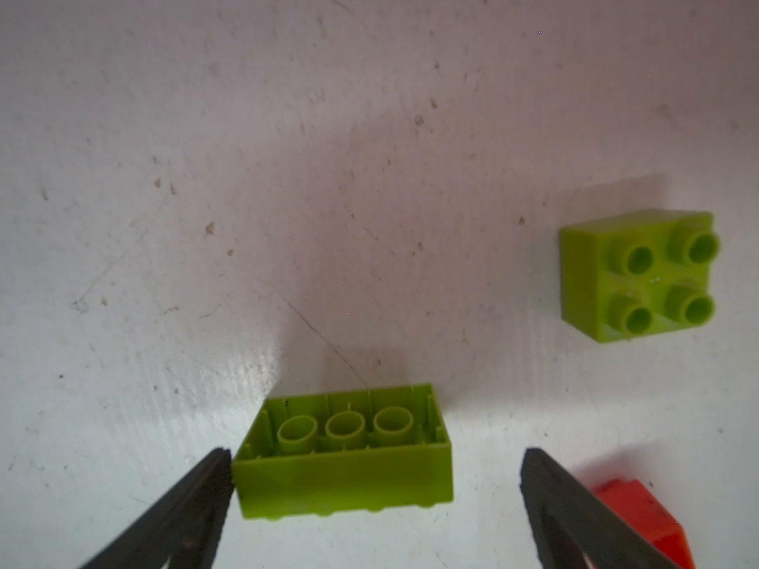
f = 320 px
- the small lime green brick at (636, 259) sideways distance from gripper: right by 74 mm
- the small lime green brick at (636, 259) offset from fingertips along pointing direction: 19 mm
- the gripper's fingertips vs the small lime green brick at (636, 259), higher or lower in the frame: lower
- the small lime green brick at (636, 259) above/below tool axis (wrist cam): up by 53 mm
